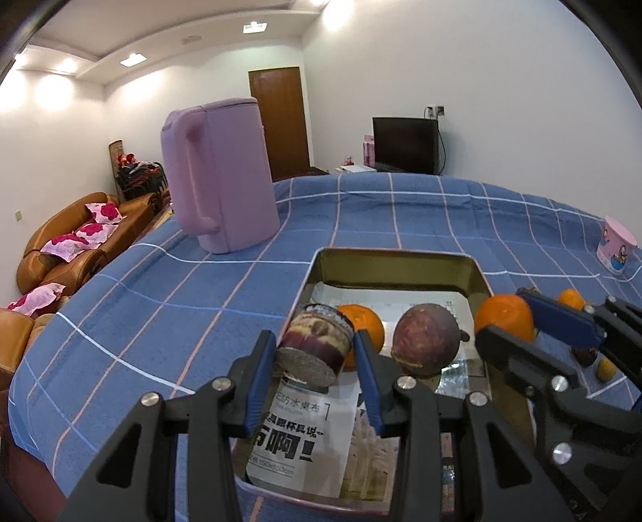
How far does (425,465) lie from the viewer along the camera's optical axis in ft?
0.138

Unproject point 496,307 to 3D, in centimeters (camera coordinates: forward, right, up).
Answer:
(9.1, 8.5, -1.6)

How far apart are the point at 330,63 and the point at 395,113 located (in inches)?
63.24

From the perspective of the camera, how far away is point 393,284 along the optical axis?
232mm

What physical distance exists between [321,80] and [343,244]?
3702mm

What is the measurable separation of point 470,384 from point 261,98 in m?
4.418

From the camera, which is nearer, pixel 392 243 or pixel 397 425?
pixel 397 425

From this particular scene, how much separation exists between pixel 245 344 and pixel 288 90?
4.449m

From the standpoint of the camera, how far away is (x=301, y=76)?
3.201m

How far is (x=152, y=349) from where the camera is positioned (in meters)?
0.187

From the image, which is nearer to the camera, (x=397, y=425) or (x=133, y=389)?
(x=397, y=425)

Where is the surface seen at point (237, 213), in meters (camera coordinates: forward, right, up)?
(0.318, -0.105, 0.084)

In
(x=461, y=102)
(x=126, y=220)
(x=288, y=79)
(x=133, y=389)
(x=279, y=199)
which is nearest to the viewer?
(x=133, y=389)

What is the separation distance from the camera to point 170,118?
195mm

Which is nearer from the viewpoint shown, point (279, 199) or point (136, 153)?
point (279, 199)

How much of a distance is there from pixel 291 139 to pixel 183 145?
4.199 meters

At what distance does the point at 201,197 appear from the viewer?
11.41 inches

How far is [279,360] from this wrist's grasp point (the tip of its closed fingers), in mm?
24

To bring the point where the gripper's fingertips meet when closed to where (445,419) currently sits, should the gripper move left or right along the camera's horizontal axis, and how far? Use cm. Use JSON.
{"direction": "right", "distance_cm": 4.3}

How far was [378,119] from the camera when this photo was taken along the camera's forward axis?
67.07 inches

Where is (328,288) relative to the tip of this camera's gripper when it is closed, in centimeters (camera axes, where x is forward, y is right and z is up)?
(11.1, 1.4, 2.1)

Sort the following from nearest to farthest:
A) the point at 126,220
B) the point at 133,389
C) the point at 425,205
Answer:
the point at 133,389, the point at 425,205, the point at 126,220

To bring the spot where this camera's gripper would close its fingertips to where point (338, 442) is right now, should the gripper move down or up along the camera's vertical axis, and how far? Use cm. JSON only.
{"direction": "down", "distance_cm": 6.6}

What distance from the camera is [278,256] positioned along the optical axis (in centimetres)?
31.1

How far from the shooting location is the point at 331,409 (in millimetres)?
141

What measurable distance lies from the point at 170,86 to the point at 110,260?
10.545 feet

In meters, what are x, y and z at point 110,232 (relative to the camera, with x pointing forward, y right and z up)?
(1.756, -1.987, 0.413)
